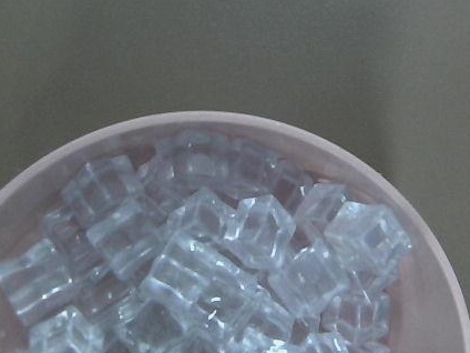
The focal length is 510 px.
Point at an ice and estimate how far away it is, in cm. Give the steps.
Pixel: (38, 285)
Edge pixels: (22, 254), (53, 311)
Span in the image = sqrt((53 - 22)^2 + (311 - 254)^2) = 65 px
True span: about 2.7 cm
Distance = focal length * true span / span in the image = 510 * 2.7 / 65 = 21.2 cm
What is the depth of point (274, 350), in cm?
20.9
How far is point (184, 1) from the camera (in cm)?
27.0
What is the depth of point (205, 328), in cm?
21.4
